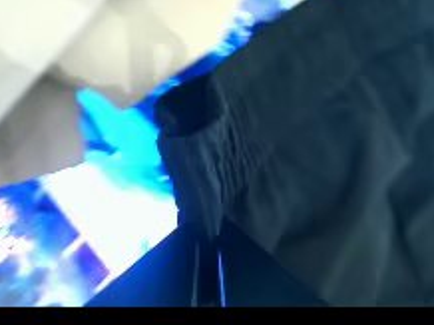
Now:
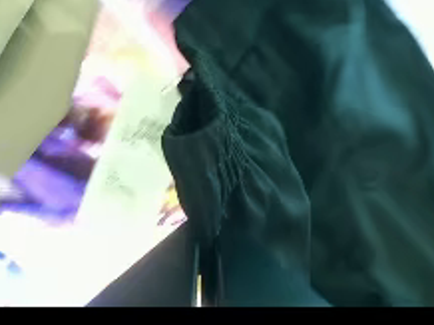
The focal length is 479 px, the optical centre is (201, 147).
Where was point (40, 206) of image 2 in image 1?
[113, 153]
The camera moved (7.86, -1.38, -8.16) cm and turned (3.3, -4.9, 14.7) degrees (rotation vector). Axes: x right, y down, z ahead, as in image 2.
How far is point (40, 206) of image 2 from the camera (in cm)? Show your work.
Match in image 1: (113, 153)
Lens distortion: small
With the camera's turn undone = (113, 153) rotated by (-3.3, 4.9, -14.7) degrees = (162, 197)
Parallax in x = 162 - 40 = 122 px
Pixels from centre = 162 - 201 = -39 px
Depth = (focal length × move right - pixels from centre × move ahead) / parallax = (479 × 7.86 - (-39) × (-8.16)) / 122 = (3764.94 - 318.24) / 122 = 3446.7 / 122 = 28.3 cm
